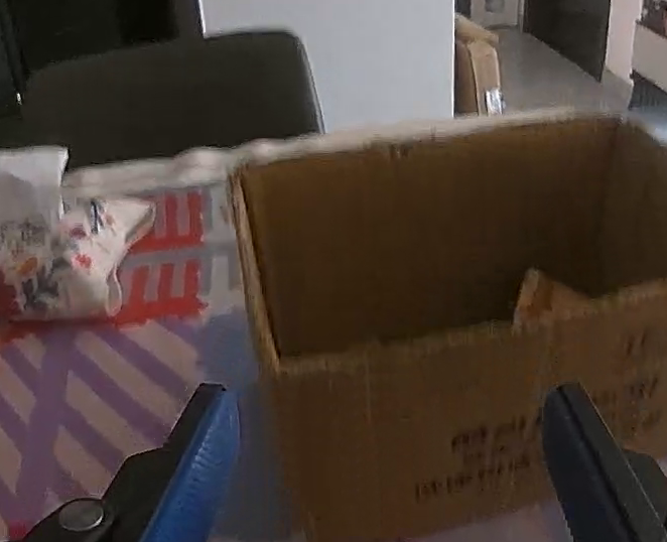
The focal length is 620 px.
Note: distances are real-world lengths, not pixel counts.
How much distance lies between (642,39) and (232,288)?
2.336 metres

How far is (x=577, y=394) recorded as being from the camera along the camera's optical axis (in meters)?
0.104

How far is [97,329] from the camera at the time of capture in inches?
17.62

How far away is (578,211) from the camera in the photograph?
36.6 cm

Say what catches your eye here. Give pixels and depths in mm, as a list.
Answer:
- cardboard box (499, 359): 214 mm

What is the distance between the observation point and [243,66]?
0.696 m

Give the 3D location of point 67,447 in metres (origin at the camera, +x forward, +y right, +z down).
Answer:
(0.361, -0.172, 0.114)

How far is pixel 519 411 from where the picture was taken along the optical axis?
0.238 metres

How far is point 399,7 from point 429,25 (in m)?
0.090

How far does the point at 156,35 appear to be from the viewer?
137.5 cm

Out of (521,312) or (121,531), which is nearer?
(121,531)

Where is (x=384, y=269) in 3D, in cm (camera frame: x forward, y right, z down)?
(36.5, 3.0, -0.1)

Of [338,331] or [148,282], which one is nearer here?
[338,331]

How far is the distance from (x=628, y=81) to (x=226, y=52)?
2.298 metres

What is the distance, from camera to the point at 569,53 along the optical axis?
3001mm

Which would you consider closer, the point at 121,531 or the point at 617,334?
the point at 121,531

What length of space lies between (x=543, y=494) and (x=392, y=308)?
14.8 centimetres

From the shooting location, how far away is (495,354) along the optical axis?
21.2 centimetres
